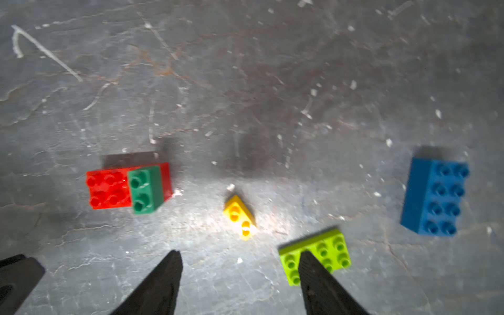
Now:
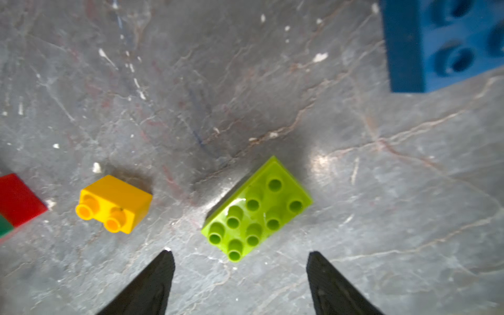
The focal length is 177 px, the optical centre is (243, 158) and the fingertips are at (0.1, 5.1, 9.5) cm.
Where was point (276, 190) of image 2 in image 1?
[339, 250]
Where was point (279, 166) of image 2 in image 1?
[343, 237]
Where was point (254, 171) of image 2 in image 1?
[323, 233]
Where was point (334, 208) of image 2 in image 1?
[354, 272]
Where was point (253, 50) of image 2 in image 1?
[351, 176]
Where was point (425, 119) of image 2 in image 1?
[409, 242]
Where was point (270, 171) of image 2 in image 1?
[338, 238]
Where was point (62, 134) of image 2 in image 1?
[224, 159]
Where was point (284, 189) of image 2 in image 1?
[344, 251]
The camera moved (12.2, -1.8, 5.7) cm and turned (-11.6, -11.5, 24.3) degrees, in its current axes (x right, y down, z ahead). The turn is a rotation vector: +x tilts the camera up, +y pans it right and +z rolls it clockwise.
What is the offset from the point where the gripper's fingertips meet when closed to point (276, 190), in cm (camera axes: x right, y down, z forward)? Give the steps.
In image 1: (339, 250)
Lens distortion: small
Without the rotation = (339, 250) rotated by (11.6, 11.5, -24.3) degrees = (409, 162)
Parallax in x = 409 - 276 = 133 px
Pixels from centre = 409 - 243 = 166 px
Depth = (focal length × move right - pixels from centre × move ahead) / parallax = (177 × 12.2 - 166 × 5.7) / 133 = (2159.4 - 946.2) / 133 = 1213.2 / 133 = 9.1 cm
Right of the camera = (x - centre x) × depth / focal length = (276 - 243) × 9.1 / 177 = 1.7 cm
Down from the camera = (y - centre y) × depth / focal length = (190 - 158) × 9.1 / 177 = 1.6 cm
Offset = (right, down, depth) - fingertips = (1.7, 1.6, 9.1) - (0.1, 5.1, 9.5) = (1.6, -3.5, -0.4) cm
Would closing now pinch that exact spot? no
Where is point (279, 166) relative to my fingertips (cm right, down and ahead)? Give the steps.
In image 1: (343, 237)
Lens distortion: small
Without the rotation = (343, 237) rotated by (11.6, 11.5, -24.3) degrees = (410, 147)
Parallax in x = 410 - 279 = 131 px
Pixels from centre = 410 - 243 = 167 px
Depth = (focal length × move right - pixels from centre × move ahead) / parallax = (177 × 12.2 - 167 × 5.7) / 131 = (2159.4 - 951.9) / 131 = 1207.5 / 131 = 9.2 cm
Right of the camera = (x - centre x) × depth / focal length = (279 - 243) × 9.2 / 177 = 1.9 cm
Down from the camera = (y - centre y) × depth / focal length = (166 - 158) × 9.2 / 177 = 0.4 cm
Offset = (right, down, depth) - fingertips = (1.9, 0.4, 9.2) - (0.1, 5.1, 9.5) = (1.8, -4.7, -0.3) cm
Would closing now pinch that exact spot? no
